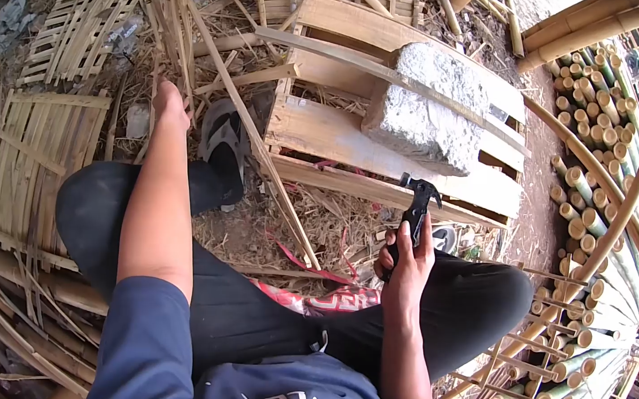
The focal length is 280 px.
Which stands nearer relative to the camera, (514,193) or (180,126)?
(180,126)

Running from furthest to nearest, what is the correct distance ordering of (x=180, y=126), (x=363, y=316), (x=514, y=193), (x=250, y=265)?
(x=250, y=265) > (x=514, y=193) > (x=363, y=316) > (x=180, y=126)

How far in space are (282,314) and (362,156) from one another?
0.29 m

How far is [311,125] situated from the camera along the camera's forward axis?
0.44 metres

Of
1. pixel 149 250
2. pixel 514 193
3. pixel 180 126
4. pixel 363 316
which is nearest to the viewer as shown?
pixel 149 250

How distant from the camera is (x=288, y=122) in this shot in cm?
43.3

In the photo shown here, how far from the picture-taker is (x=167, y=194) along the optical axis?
0.29m

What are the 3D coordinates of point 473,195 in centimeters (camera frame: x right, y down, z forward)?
(32.3, -1.3, 51.4)

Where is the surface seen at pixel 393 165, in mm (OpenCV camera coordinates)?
(131, -61, 475)

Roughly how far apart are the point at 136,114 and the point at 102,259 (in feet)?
1.75

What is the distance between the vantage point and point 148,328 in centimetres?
17.3

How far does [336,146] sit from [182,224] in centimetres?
26.7

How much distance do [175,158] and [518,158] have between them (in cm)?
71.2

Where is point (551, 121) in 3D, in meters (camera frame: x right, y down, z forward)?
(1.099, -0.392, 0.917)

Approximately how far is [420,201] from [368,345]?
24.7cm

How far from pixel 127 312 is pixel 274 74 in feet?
1.14

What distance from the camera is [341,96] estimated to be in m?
0.80

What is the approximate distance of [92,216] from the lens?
23.9cm

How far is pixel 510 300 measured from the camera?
35.5 cm

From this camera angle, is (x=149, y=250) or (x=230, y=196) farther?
(x=230, y=196)

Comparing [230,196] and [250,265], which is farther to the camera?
[250,265]

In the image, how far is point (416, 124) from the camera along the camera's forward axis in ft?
1.25

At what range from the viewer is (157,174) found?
29.3cm
